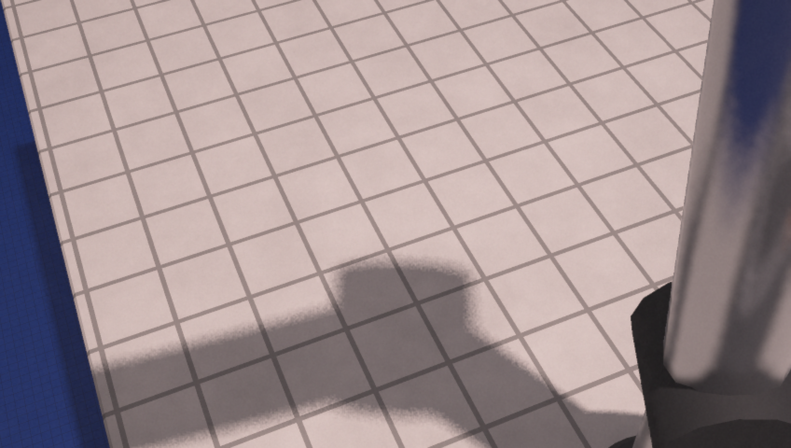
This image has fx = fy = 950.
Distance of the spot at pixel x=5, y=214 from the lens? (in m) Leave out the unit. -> 1.872
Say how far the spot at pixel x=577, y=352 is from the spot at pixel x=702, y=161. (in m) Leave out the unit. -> 0.329
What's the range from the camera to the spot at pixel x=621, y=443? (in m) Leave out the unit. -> 0.538
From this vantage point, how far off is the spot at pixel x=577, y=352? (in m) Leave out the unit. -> 0.619
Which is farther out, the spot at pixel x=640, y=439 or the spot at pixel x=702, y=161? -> spot at pixel x=640, y=439
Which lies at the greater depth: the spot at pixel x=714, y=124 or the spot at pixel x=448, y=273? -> spot at pixel x=448, y=273
